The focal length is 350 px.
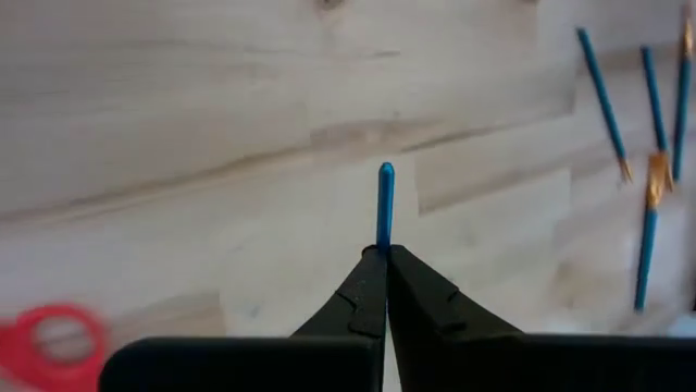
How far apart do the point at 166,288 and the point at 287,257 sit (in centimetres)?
6.1

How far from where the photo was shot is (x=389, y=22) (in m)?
0.192

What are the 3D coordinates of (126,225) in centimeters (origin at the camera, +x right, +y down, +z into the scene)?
(-10.1, 1.2, 15.7)

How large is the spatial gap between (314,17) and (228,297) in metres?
0.150

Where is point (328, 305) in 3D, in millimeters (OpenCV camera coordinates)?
(-4, 21, 69)

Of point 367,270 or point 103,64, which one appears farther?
point 103,64

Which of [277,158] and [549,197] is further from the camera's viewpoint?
[549,197]

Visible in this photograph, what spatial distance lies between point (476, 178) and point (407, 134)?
6.8cm

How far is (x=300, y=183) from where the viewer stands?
18.9cm

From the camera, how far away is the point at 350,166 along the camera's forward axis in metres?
0.200

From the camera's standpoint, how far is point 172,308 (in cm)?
17.4

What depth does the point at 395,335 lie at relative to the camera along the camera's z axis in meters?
0.088

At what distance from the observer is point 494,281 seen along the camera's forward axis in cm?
27.8

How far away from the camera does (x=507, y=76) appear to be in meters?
0.238

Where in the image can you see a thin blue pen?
[385, 208]

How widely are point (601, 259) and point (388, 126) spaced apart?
284mm

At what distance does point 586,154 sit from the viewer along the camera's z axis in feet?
0.968

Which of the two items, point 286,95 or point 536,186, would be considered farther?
point 536,186
